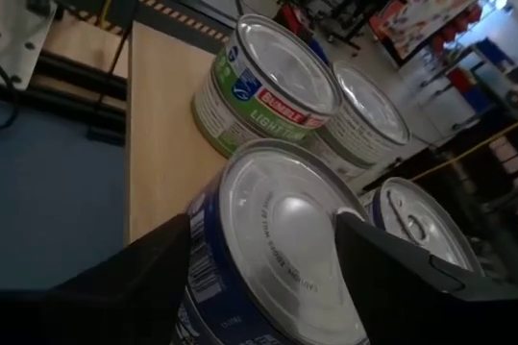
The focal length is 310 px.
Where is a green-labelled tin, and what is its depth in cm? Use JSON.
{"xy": [259, 86], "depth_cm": 17.4}
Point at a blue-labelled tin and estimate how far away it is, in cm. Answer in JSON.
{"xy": [279, 221], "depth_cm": 10.9}
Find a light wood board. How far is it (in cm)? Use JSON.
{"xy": [154, 125], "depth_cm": 19.3}
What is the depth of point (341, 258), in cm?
10.1
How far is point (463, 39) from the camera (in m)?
4.411
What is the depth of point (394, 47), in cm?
515.9
